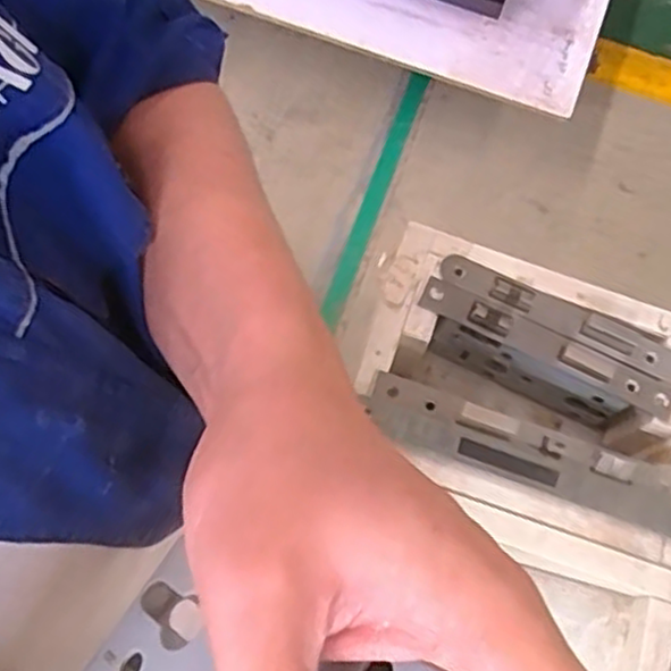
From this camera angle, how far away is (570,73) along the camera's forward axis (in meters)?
1.91

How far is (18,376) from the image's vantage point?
23.1 centimetres

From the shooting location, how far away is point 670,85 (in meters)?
2.19

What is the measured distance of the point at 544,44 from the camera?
191.5cm

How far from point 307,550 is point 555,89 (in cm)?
188.9

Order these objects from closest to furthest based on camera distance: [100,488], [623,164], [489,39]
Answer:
[100,488] < [489,39] < [623,164]

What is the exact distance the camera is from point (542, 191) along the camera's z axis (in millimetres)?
2095

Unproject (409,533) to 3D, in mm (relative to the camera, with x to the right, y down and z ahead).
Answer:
(17, 45, 181)

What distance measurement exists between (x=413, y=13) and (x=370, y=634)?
6.398 ft

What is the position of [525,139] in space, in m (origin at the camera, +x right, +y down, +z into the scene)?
(0.503, -0.521, 2.097)

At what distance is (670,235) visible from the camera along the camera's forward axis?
6.709ft

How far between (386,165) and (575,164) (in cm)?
53.2

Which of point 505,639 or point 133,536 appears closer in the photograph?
point 505,639

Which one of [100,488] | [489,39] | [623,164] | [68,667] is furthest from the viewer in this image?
[623,164]

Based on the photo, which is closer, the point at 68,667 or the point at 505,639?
the point at 505,639

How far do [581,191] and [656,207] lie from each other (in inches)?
7.71

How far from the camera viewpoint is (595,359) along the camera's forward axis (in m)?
0.50

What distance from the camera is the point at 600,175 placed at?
6.886ft

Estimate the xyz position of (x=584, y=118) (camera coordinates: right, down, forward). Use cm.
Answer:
(66.3, -57.8, 210.9)

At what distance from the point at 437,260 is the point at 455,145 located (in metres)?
1.64

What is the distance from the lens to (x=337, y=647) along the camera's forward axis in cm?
18.4

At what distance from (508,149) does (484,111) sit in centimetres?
11.7

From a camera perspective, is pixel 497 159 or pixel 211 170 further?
pixel 497 159
